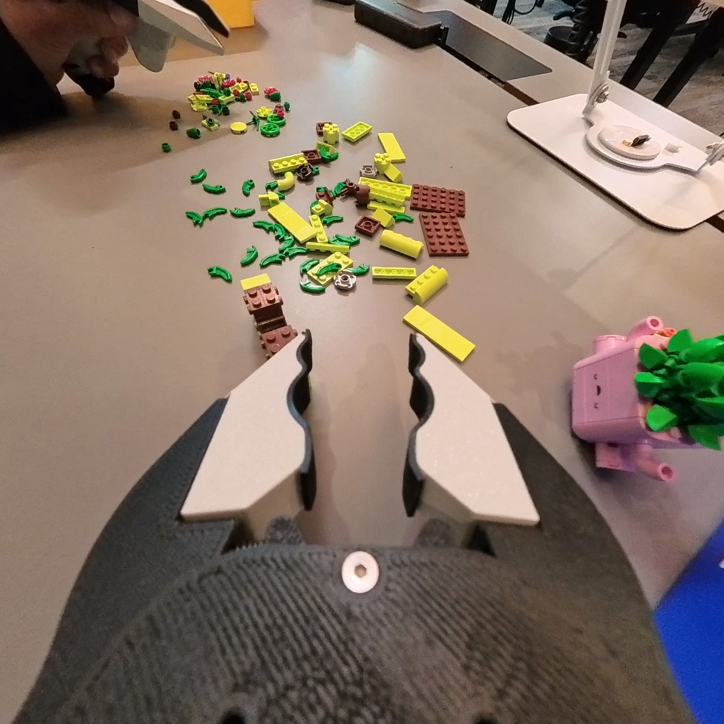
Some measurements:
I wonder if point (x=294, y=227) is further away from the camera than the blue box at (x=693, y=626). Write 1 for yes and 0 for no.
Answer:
1
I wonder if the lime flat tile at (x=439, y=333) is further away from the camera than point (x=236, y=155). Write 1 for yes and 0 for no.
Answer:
0
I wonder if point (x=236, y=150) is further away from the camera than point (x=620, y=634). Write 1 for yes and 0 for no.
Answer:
1
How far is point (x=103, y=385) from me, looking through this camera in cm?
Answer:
About 17.2 centimeters.
